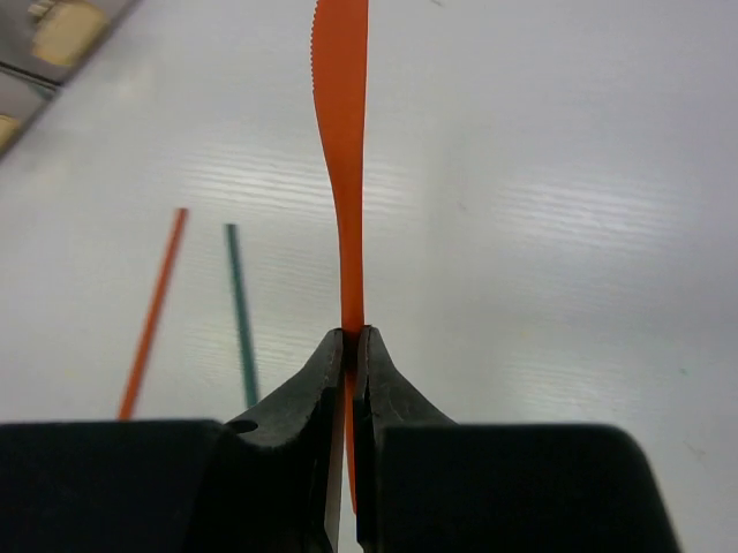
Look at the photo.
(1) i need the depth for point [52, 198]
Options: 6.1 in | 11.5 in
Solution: 11.5 in
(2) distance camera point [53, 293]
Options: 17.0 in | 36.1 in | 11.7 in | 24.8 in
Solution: 11.7 in
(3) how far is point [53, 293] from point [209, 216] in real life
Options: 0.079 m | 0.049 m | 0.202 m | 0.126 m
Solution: 0.126 m
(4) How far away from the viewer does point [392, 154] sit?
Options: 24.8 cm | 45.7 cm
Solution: 24.8 cm
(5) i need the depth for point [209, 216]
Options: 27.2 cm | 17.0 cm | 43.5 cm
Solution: 27.2 cm
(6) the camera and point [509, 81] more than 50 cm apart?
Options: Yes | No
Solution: No
